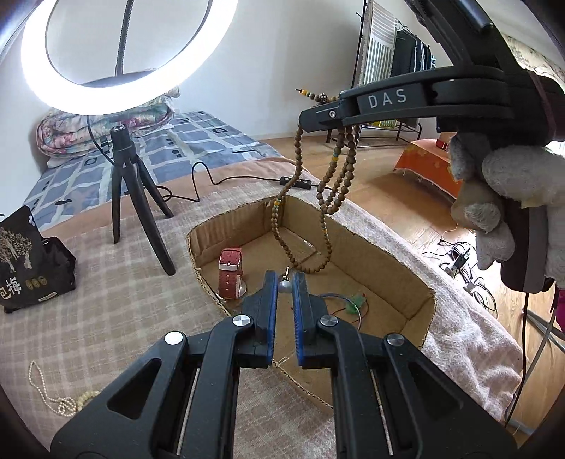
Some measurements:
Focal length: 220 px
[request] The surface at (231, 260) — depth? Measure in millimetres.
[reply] 210 millimetres from the camera.
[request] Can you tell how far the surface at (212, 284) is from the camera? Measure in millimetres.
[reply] The camera is 248 millimetres from the surface at (212, 284).
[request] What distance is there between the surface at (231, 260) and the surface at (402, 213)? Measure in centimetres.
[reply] Around 113.1 centimetres.
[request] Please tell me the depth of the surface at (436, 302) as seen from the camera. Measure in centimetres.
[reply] I'd say 18.0 centimetres.
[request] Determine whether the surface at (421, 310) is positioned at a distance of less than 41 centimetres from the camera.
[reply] yes
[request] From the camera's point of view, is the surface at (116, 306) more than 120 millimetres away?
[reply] yes
